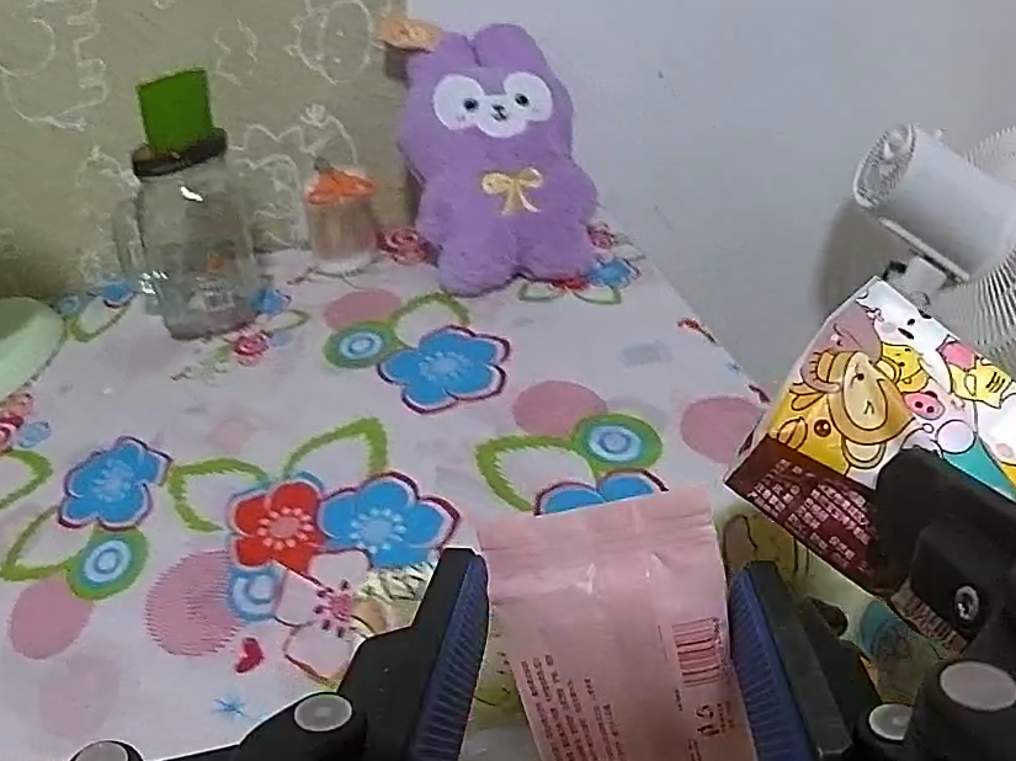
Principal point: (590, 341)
**Question:** What are the camera-frame x, y, z coordinates of the small orange-capped jar, in cm? The axes are x right, y down, z forward.
**Answer:** (-20.5, -12.0, 55.7)

**Question:** From the gripper camera's point of view, where exactly is the purple plush bunny? Please answer with x, y, z in cm using the axes x right, y down, z forward.
**Answer:** (-7.4, -15.4, 53.3)

